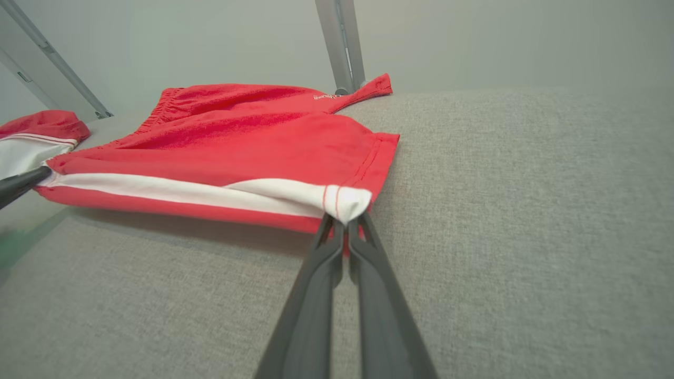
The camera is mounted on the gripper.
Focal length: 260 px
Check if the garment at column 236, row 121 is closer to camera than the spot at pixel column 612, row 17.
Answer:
Yes
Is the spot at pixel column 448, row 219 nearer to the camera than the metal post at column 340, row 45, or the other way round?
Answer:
The spot at pixel column 448, row 219
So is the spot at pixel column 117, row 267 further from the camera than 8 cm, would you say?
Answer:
Yes
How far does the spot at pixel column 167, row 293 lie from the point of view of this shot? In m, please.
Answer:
0.162 m
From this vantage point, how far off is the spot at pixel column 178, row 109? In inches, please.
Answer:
12.7 in
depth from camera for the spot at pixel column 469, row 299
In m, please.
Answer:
0.125 m
